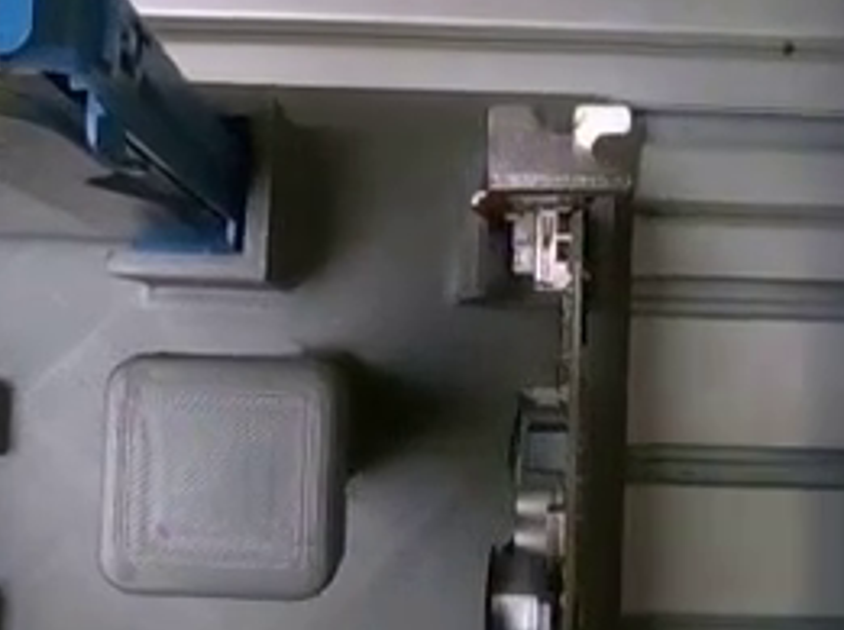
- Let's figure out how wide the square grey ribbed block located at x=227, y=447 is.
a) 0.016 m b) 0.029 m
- b
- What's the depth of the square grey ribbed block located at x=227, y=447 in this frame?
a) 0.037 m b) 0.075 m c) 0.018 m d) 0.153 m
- d
